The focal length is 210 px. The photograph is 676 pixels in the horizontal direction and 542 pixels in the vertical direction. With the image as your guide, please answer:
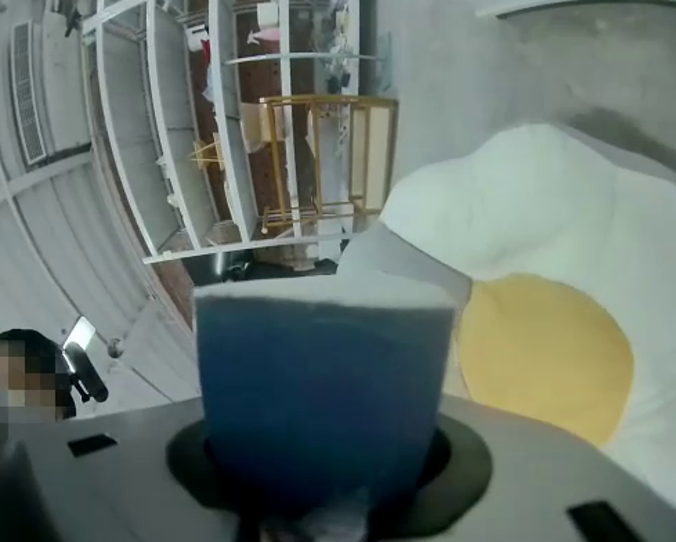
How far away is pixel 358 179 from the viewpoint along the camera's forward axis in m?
1.711

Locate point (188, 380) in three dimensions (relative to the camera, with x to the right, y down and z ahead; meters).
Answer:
(-2.511, 1.835, 2.775)

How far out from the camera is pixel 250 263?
2153 mm

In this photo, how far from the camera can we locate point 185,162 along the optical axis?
1222 millimetres

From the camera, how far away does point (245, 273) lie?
2113 millimetres

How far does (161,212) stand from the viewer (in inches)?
60.67

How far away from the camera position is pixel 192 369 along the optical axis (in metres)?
2.974

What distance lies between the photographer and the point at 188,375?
282.6 centimetres

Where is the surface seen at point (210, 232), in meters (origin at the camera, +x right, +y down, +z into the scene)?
(-1.201, -0.371, 1.779)

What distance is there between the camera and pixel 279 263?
2222mm

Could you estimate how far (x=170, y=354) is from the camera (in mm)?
2572
